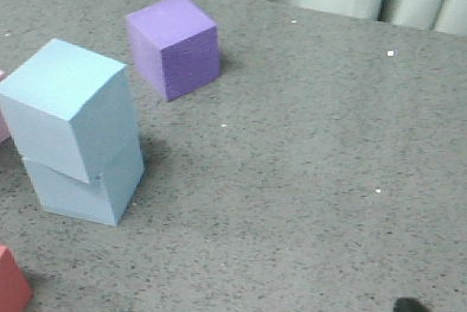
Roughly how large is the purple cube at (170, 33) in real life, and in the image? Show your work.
Actual span ≈ 8.4 cm
Endpoints: (157, 2), (194, 90)
Span in the image = √((194 - 157)² + (90 - 2)²) = 95 px
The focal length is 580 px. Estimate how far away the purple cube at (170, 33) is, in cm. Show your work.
Depth = focal length · actual span / span in the image = 580 · 8.4 / 95 = 51.3 cm
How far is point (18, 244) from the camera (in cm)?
43.6
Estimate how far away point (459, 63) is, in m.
0.59
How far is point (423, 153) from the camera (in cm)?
50.9
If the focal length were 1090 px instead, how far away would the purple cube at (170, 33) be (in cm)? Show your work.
Depth = focal length · actual span / span in the image = 1090 · 8.4 / 95 = 96.4 cm
